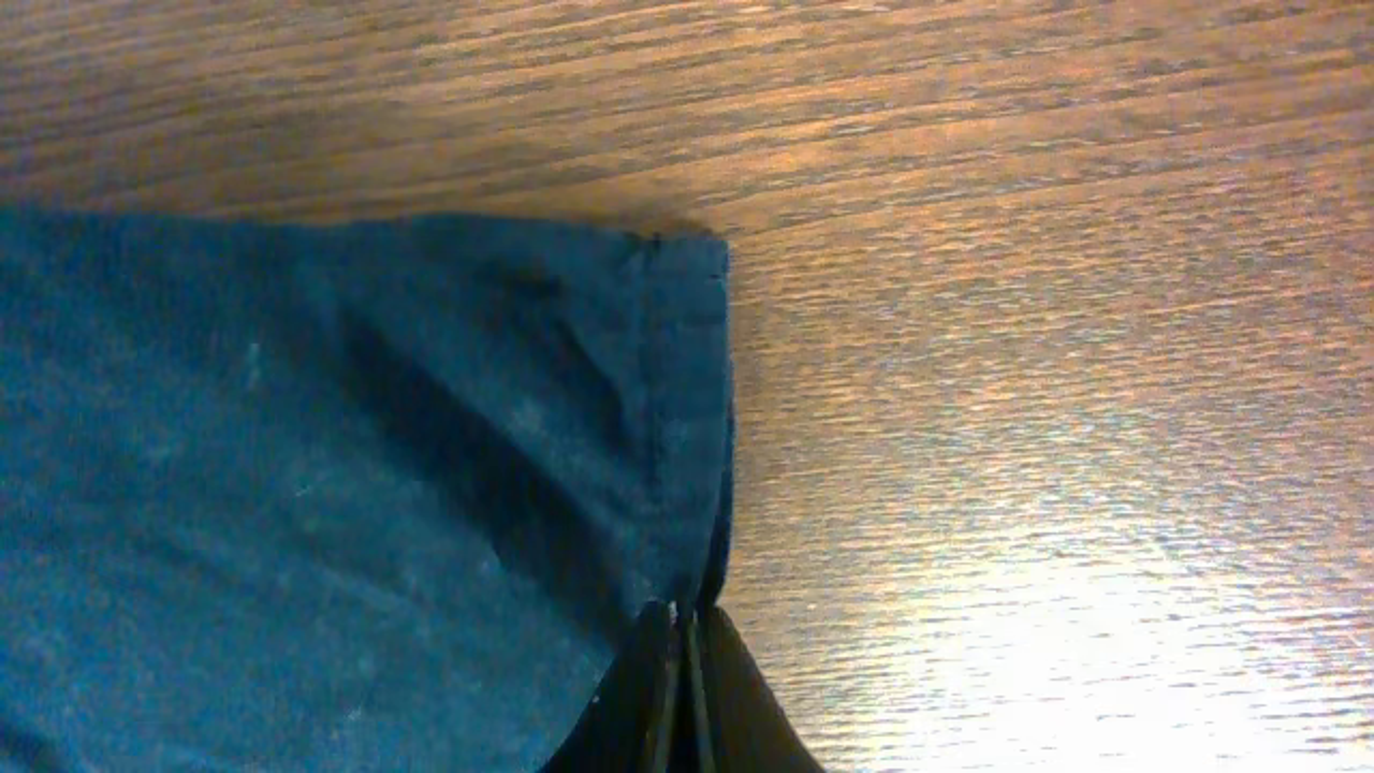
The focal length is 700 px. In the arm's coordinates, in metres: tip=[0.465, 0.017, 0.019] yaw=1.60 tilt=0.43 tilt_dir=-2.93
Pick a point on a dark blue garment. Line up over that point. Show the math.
Dark blue garment: pixel (366, 430)
Where the gripper would land: (692, 586)
Error right in the picture ≈ -0.060 m
Error up in the picture ≈ 0.026 m
Picture right, in the arm's axes = (cos(yaw), sin(yaw)) = (cos(1.60), sin(1.60)) = (-0.029, 1.000)
Picture up, in the arm's axes = (-sin(yaw), cos(yaw)) = (-1.000, -0.029)
Move = error right × picture right + error up × picture up = -0.060 × (-0.029, 1.000) + 0.026 × (-1.000, -0.029) = (-0.024, -0.061) m
Goal = tip + move = (0.465, 0.017) + (-0.024, -0.061) = (0.441, -0.044) m
Length of the move = √((-0.024)² + (-0.061)²) = 0.066 m
Lined up before the move (within 0.02 m)? 0.066 ≥ 0.02, so no
